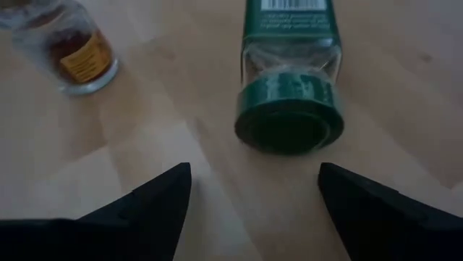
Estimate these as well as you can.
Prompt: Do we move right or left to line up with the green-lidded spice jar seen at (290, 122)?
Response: right

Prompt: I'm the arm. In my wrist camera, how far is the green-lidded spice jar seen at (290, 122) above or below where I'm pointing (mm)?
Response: 28 up

